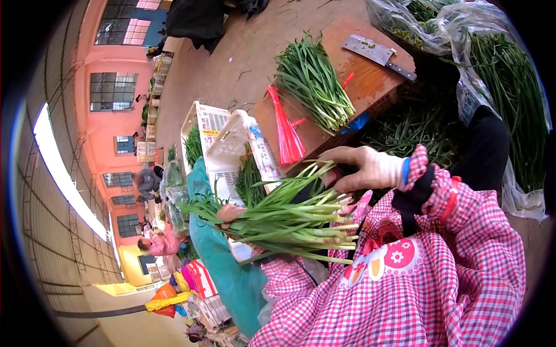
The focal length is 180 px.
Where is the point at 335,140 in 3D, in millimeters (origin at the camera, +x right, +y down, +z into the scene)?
(195, -139, 680)

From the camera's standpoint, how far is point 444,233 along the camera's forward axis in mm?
231

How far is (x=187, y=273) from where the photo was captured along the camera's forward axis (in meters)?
1.671

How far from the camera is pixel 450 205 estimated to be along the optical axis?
0.181 meters

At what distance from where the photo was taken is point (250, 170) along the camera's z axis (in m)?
0.921

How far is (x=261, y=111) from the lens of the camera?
73.7cm

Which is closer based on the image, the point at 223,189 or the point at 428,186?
the point at 428,186

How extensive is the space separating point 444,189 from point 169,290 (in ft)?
9.594

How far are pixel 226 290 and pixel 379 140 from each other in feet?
3.594

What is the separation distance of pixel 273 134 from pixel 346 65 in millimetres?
380

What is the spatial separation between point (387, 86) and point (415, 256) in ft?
1.456

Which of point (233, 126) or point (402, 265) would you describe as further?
point (233, 126)

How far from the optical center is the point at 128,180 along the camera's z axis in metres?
4.506

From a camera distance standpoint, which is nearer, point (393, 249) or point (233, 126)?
point (393, 249)

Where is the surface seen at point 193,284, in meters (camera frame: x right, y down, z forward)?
(-1.122, 1.309, 1.630)

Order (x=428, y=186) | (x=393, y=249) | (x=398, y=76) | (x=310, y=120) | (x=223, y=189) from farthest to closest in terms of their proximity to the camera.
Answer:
(x=223, y=189)
(x=310, y=120)
(x=398, y=76)
(x=393, y=249)
(x=428, y=186)

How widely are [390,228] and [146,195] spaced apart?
324.2 cm

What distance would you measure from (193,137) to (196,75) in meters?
1.322

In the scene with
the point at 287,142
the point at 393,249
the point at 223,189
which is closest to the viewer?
the point at 393,249

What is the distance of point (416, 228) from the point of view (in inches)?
11.79

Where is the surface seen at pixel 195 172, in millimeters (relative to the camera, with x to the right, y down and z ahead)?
(-586, -16, 1045)

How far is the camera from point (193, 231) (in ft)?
3.148

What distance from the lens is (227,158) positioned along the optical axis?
3.460 ft
